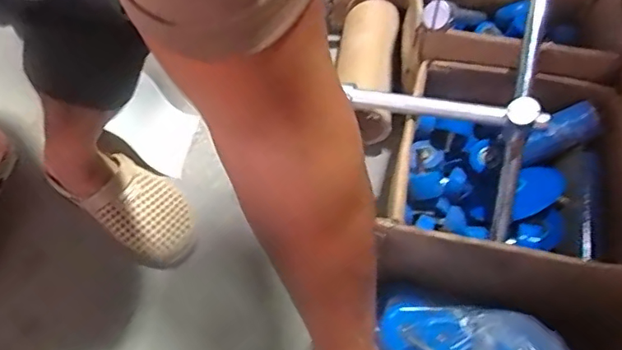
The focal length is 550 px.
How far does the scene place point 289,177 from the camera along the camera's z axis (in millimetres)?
301

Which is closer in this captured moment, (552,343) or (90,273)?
(552,343)

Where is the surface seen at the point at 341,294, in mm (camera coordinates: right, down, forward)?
(20, 77, 357)

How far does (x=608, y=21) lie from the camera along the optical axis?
0.806m

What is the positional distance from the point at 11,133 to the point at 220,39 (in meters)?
0.722

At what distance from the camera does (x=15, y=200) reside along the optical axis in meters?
0.777

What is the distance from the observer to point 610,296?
19.70 inches

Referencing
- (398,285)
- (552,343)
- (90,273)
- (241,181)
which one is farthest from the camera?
(90,273)

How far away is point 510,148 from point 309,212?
1.408ft

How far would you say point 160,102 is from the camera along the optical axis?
2.720 feet

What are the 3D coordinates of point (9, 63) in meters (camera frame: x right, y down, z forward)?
(-0.683, -0.253, 1.213)

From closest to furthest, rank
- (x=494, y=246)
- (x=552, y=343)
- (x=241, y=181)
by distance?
(x=241, y=181)
(x=552, y=343)
(x=494, y=246)

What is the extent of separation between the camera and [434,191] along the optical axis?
71.3 cm

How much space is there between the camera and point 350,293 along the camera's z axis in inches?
14.13

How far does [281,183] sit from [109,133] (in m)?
0.524

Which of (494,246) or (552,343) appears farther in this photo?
(494,246)

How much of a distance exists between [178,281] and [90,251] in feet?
0.550

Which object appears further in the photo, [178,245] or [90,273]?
[90,273]

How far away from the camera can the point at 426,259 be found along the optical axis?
1.916ft

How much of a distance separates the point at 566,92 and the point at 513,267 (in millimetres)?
321

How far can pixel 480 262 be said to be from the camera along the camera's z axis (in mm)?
567

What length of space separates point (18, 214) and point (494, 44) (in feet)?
2.298

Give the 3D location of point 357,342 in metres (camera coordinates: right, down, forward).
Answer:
(0.032, 0.117, 0.389)
